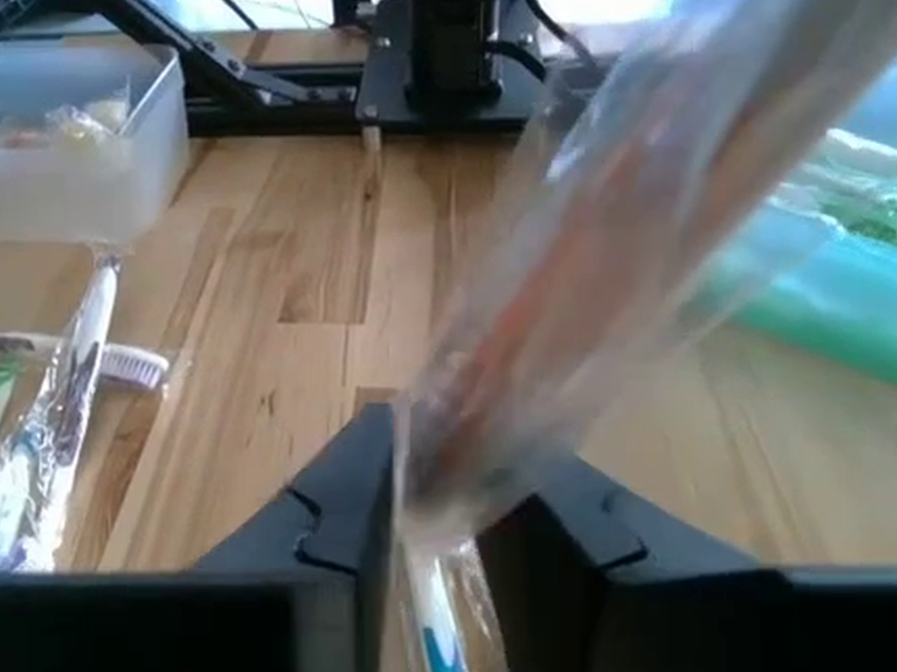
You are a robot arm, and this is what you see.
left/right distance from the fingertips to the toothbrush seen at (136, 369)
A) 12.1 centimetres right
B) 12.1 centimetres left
B) 12.1 centimetres left
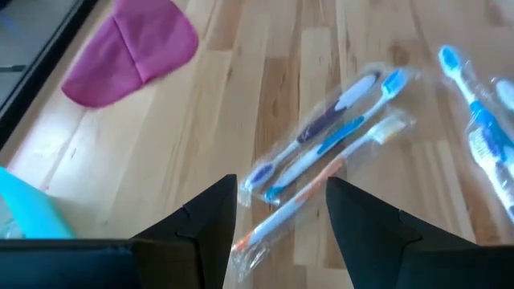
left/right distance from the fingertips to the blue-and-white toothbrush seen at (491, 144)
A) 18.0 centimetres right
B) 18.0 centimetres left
A) 18.0 centimetres right
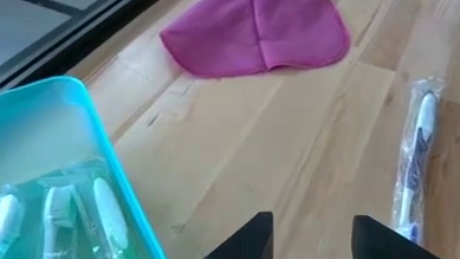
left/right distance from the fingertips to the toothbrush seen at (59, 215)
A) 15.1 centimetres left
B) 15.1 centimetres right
A) 15.1 centimetres left
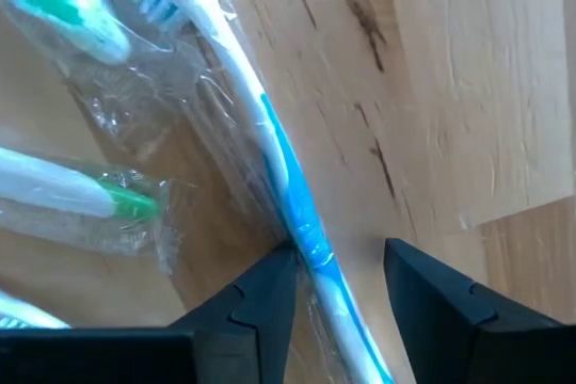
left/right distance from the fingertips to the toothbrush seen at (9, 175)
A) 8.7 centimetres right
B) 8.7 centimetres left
B) 8.7 centimetres left
